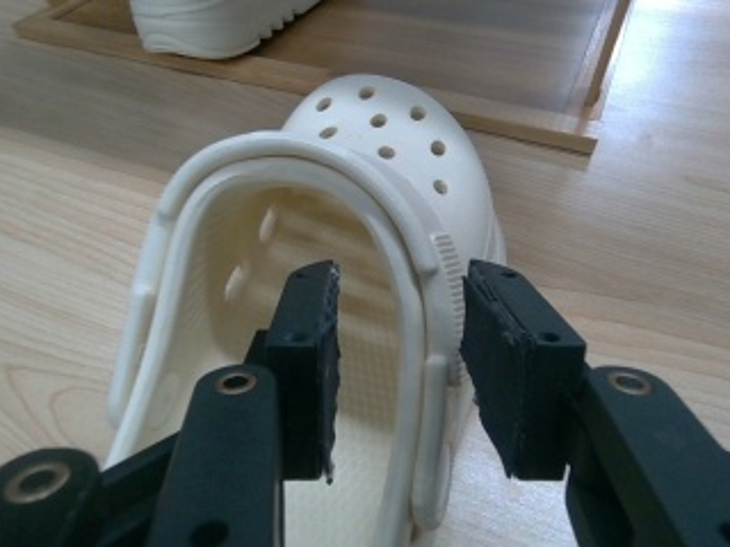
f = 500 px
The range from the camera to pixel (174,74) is 0.358 metres.
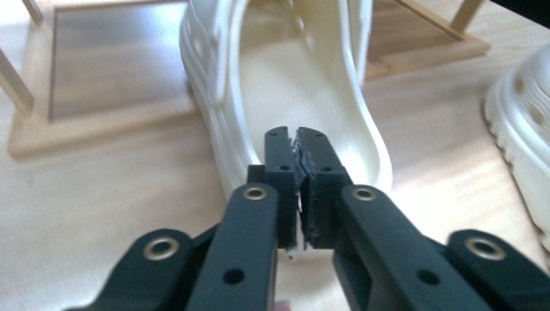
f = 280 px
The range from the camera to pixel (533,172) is 0.194 metres.
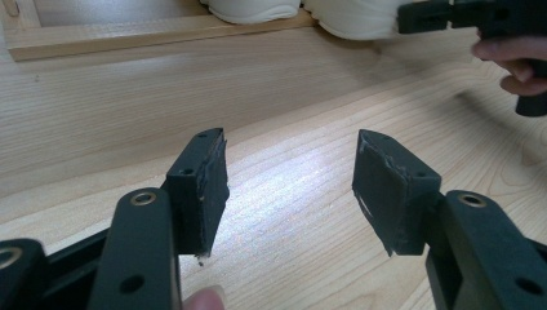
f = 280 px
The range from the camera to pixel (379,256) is 0.165 metres.
